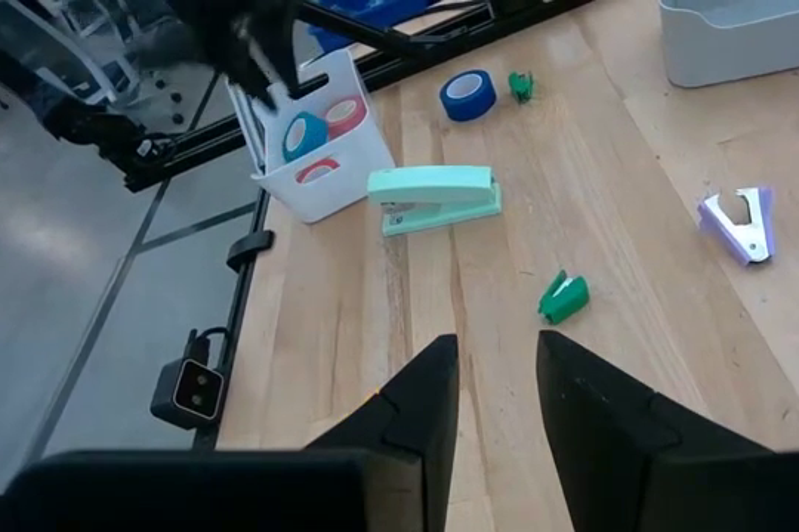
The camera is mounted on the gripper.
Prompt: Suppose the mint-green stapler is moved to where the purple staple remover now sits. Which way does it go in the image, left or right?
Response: right

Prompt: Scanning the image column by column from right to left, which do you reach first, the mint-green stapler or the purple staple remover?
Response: the purple staple remover

